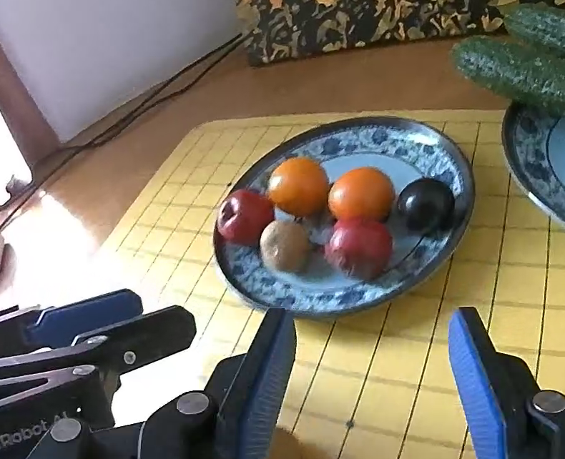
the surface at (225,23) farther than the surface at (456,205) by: 0.302 m.
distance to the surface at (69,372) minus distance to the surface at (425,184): -0.086 m.
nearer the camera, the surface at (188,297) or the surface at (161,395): The surface at (161,395).
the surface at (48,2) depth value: 0.441 m.
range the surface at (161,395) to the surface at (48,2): 0.486 m.
